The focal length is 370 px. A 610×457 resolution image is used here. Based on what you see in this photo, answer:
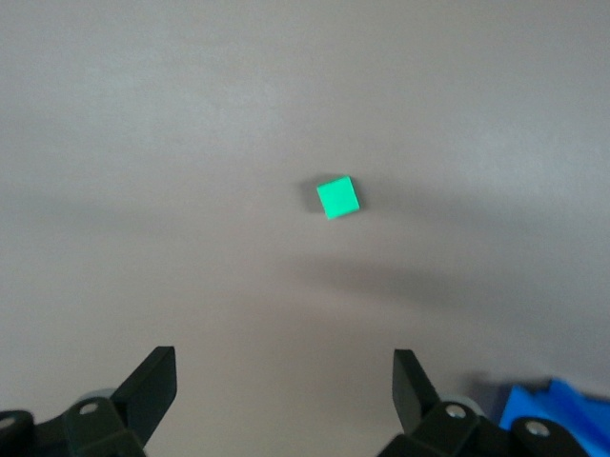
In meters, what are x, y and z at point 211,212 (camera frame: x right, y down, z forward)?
(-0.105, -0.021, 0.400)

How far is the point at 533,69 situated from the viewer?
14.02 inches

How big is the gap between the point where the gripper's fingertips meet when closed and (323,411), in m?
0.329

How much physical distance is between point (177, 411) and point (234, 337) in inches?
5.11

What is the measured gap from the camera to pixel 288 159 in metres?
0.384

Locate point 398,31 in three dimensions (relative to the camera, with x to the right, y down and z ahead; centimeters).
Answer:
(8.8, -19.3, 35.3)

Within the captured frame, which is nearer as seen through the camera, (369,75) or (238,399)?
(369,75)

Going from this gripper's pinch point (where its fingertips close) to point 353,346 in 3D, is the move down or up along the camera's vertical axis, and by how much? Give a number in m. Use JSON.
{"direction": "down", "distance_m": 0.070}

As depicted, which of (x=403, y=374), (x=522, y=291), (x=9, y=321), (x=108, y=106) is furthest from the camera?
(x=9, y=321)

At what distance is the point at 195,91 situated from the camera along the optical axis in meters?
0.371

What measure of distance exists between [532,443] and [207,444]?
0.474m

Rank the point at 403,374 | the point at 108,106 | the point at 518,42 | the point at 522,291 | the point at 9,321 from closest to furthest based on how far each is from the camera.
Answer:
1. the point at 403,374
2. the point at 518,42
3. the point at 108,106
4. the point at 522,291
5. the point at 9,321

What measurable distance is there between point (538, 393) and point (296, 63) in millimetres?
462

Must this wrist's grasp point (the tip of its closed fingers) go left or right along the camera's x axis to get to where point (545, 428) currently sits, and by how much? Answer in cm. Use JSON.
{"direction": "right", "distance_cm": 7.1}

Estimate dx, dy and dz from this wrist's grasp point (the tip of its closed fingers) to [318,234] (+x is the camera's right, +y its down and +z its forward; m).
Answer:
(0.022, -0.060, 0.237)

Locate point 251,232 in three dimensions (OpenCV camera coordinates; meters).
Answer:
(-0.062, 0.000, 0.403)

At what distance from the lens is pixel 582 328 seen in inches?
16.36

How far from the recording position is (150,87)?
372mm

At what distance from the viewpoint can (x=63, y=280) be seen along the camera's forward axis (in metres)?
0.424

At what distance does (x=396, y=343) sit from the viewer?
0.428 meters

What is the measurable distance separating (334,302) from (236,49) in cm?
28.3

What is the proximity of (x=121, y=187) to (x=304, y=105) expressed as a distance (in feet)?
0.703

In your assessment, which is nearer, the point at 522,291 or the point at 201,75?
the point at 201,75

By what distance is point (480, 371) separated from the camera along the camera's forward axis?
432 millimetres

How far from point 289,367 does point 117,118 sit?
1.100 ft

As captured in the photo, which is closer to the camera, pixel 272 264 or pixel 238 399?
pixel 272 264

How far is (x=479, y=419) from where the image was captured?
10.2 centimetres
